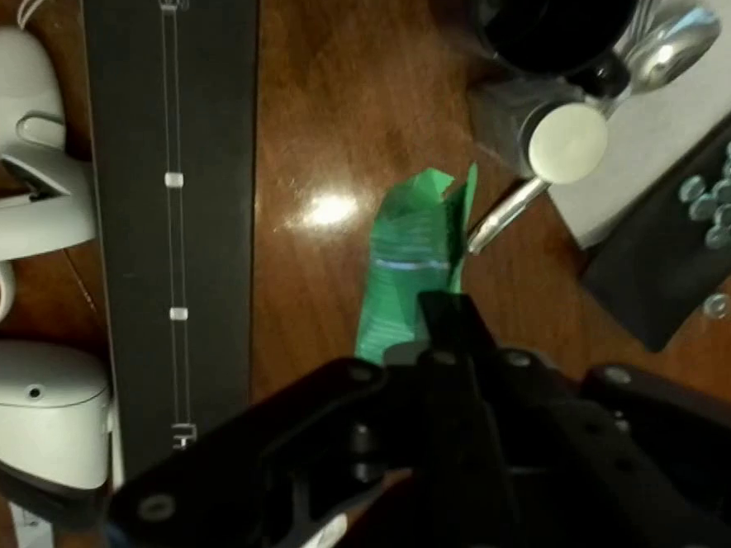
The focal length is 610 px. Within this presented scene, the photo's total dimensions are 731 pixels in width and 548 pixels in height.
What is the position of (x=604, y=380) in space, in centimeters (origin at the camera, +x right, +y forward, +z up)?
(4.6, 12.1, -2.1)

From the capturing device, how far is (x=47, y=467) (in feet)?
1.223

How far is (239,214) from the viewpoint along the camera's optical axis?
1.133 feet

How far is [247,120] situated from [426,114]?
0.130 metres

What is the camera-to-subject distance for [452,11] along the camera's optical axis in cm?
37.1

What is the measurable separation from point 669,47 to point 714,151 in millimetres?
88

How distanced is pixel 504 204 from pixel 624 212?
0.297 ft

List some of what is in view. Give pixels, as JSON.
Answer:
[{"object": "green wrapper", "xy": [406, 237]}]

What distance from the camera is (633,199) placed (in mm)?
443

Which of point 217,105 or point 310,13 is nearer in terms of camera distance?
point 217,105

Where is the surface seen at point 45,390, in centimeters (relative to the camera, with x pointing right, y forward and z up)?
(-19.7, 36.2, -7.2)

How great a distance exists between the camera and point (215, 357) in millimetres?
384

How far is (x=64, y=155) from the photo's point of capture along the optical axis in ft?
1.129

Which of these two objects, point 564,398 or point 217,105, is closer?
point 564,398

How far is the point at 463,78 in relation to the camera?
39.2 centimetres

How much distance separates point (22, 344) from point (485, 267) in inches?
12.91

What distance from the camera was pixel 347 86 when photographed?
385mm

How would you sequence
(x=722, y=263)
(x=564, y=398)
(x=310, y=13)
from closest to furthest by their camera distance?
(x=564, y=398)
(x=310, y=13)
(x=722, y=263)
